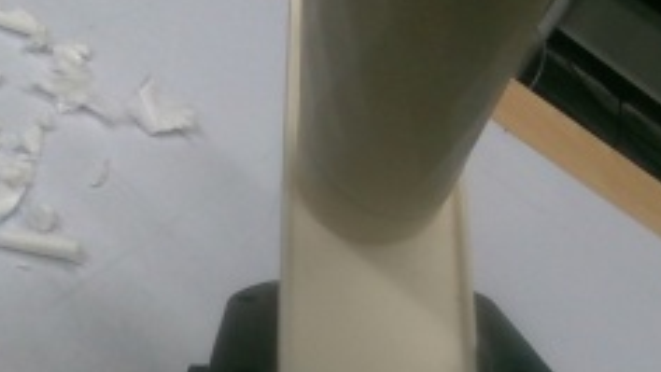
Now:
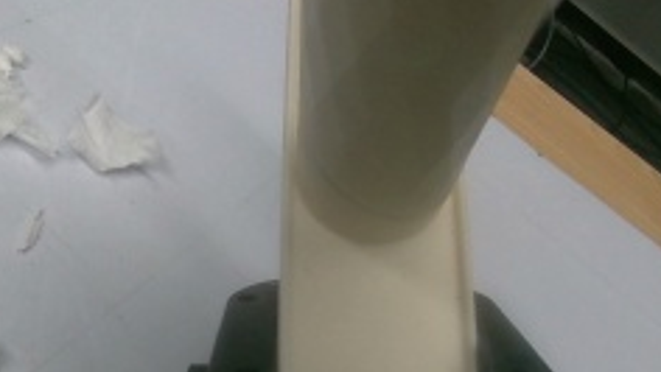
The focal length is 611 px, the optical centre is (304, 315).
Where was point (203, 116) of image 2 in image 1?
[228, 96]
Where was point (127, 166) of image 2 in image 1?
[171, 129]
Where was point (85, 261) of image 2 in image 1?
[142, 195]
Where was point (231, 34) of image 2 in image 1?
[249, 37]
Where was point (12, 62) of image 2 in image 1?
[82, 55]
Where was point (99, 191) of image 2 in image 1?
[150, 147]
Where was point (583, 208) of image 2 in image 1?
[544, 172]
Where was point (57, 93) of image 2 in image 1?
[116, 78]
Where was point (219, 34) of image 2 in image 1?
[240, 37]
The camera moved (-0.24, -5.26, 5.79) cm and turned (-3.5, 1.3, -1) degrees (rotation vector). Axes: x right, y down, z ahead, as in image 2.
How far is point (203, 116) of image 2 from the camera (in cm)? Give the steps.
Match in image 1: (228, 96)
Lens distortion: small
Corrected for the turn = (228, 96) rotated by (3.5, -1.3, 1) degrees = (216, 51)
Disparity in y = 51 - 116 = -65 px
Pixels from centre = 51 - 315 = -264 px
Depth = (focal length * move down - pixels from centre * move ahead) / disparity = (611 * (-5.26) - (-264) * 5.79) / (-65) = (-3213.86 - (-1528.56)) / (-65) = -1685.3 / (-65) = 25.9 cm
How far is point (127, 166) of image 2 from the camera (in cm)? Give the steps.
Match in image 1: (171, 129)
Lens distortion: small
Corrected for the turn = (171, 129) rotated by (3.5, -1.3, 1) degrees = (157, 84)
Disparity in y = 84 - 166 = -82 px
Pixels from centre = 84 - 315 = -231 px
Depth = (focal length * move down - pixels from centre * move ahead) / disparity = (611 * (-5.26) - (-231) * 5.79) / (-82) = (-3213.86 - (-1337.49)) / (-82) = -1876.37 / (-82) = 22.9 cm
